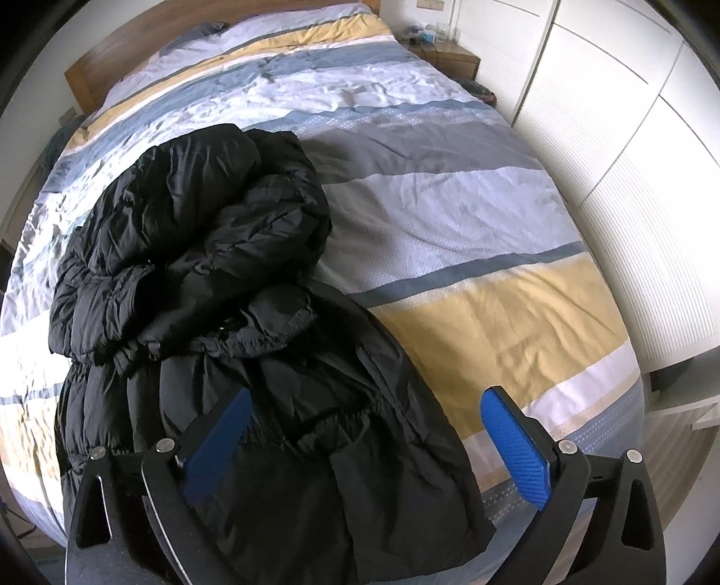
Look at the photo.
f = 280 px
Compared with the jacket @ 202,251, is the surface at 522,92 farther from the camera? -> yes
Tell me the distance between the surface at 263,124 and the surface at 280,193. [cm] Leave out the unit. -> 32.5
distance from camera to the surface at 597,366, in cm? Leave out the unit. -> 29.1
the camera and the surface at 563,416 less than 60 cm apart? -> yes
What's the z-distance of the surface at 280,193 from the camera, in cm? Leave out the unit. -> 28.4
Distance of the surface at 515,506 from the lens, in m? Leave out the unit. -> 0.228
